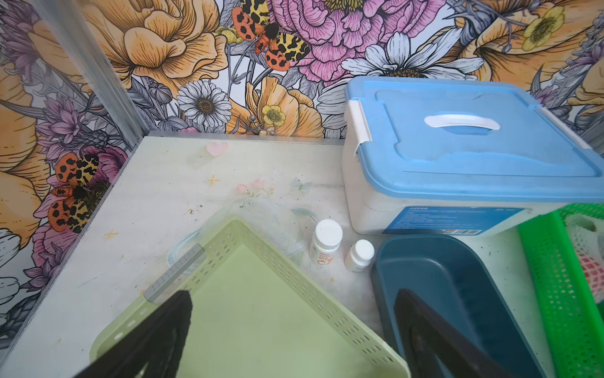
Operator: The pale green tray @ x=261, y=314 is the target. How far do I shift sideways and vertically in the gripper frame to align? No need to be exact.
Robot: left by 5 cm and down by 22 cm
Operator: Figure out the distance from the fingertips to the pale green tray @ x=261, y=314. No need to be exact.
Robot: 26 cm
